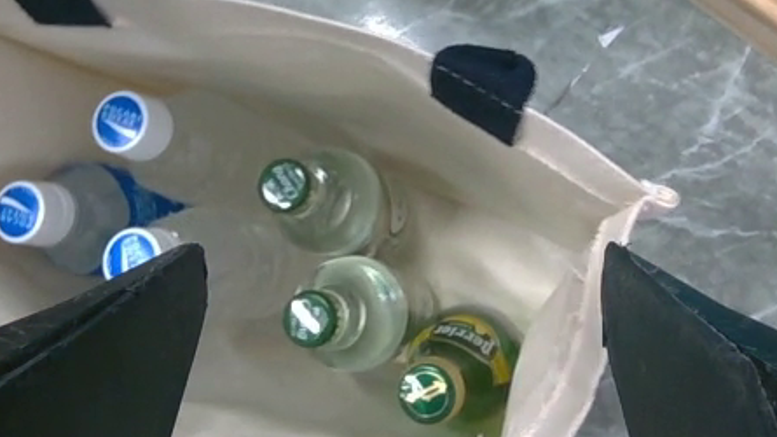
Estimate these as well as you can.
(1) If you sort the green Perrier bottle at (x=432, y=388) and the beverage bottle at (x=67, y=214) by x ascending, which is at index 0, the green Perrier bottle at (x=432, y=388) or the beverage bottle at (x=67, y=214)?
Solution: the beverage bottle
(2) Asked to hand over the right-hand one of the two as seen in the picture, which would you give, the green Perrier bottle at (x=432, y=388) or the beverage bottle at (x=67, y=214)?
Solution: the green Perrier bottle
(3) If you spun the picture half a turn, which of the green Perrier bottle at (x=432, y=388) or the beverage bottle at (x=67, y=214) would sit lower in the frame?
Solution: the beverage bottle
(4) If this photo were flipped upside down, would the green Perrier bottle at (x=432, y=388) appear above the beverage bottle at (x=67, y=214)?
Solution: yes
